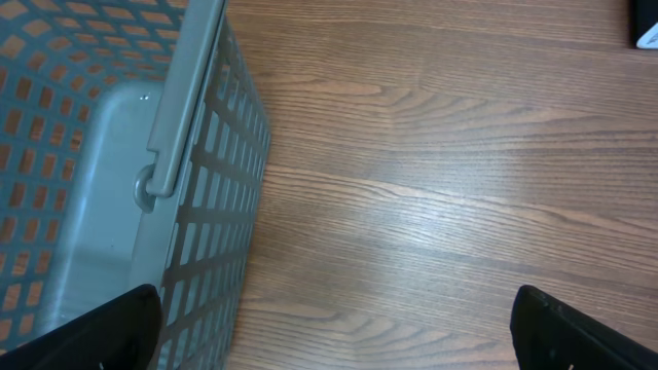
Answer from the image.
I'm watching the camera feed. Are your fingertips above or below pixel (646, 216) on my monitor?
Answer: The fingertips appear below pixel (646, 216) in the shot.
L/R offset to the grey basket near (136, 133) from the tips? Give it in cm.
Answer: My estimate is 26.0 centimetres to the left.
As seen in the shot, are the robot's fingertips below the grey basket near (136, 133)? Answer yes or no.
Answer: Yes.
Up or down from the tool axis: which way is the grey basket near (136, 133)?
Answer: The gripper should go down.
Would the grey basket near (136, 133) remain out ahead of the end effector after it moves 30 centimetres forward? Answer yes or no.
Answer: yes
